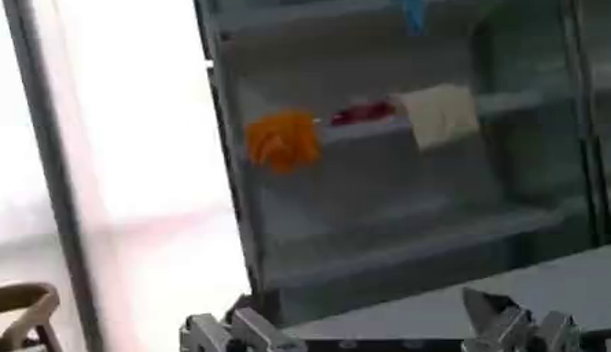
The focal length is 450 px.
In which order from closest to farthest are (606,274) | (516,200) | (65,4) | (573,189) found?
(606,274), (573,189), (516,200), (65,4)

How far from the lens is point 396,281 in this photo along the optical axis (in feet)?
5.131

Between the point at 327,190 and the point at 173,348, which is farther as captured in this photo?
the point at 173,348

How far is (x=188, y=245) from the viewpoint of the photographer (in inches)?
69.05

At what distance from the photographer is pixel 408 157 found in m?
1.588

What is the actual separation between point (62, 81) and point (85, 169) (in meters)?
0.329

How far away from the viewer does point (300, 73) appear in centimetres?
158.4

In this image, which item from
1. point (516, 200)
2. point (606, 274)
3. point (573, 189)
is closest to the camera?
point (606, 274)

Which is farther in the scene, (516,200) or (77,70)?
(77,70)

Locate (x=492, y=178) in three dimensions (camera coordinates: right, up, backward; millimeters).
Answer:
(691, -8, -1617)

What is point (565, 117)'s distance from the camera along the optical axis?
4.276 feet

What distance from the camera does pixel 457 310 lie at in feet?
1.993

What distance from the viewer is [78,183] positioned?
1.747m

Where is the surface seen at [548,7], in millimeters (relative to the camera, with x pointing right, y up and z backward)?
(683, 472, -1221)

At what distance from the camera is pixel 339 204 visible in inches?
62.02

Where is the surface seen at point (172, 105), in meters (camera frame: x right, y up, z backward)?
(-0.489, 0.261, -1.739)

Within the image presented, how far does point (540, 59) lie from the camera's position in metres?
1.272

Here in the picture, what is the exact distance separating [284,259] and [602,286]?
921mm

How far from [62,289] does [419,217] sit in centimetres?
134.6

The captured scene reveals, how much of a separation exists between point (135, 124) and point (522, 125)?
1.376 m

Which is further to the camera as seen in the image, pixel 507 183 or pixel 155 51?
pixel 155 51

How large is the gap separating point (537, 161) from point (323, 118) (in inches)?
28.54

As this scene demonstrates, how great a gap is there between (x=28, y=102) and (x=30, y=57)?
6.42 inches
